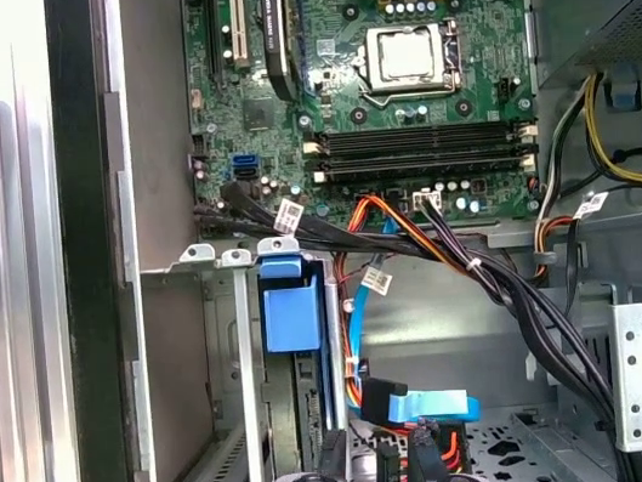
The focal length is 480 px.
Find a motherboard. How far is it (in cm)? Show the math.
Pixel: (345, 83)
Endpoints: (189, 94), (533, 94)
Apparent size = 533 − 189 = 344 px
Physical size ≈ 24.4 cm
Depth = focal length × physical size ÷ apparent size = 480 × 24.4 ÷ 344 = 34.0 cm
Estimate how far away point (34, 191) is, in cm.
35.9
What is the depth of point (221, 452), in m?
0.293
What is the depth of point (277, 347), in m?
0.200
